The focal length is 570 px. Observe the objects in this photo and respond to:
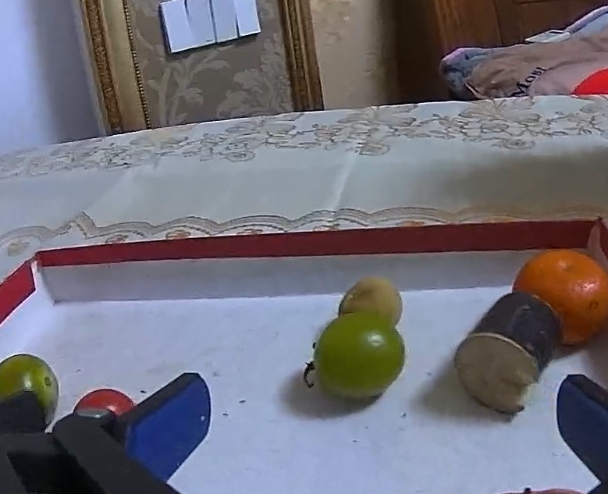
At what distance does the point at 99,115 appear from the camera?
0.93m

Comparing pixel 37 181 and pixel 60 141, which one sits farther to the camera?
pixel 60 141

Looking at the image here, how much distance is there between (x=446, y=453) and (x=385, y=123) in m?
0.41

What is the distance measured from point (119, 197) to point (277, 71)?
661 millimetres

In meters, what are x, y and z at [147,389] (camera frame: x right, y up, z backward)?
(-0.074, -0.065, -0.259)

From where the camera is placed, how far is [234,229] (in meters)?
0.40

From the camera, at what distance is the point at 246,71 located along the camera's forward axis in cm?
103.4

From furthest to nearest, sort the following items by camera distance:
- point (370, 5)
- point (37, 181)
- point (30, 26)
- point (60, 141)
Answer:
point (370, 5), point (60, 141), point (30, 26), point (37, 181)

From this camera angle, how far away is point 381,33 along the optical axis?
1.20m

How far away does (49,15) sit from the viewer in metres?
0.90

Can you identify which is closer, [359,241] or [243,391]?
[243,391]

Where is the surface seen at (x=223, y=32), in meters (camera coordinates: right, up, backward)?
(-0.150, 0.377, -0.978)

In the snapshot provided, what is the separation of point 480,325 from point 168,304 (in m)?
0.18

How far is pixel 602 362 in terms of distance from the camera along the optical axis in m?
0.22

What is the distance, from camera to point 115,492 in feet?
0.23

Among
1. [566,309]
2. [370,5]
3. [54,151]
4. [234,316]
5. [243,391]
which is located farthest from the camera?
[370,5]

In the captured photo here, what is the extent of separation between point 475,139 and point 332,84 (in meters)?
0.74

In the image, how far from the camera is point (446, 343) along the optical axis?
0.819 ft

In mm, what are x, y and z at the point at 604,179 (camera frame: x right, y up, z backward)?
(214, 48, -376)

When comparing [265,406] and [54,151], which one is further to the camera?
[54,151]

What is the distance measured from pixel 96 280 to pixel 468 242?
0.684 feet

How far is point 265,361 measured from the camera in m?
0.26

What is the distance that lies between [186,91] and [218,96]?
0.07 metres
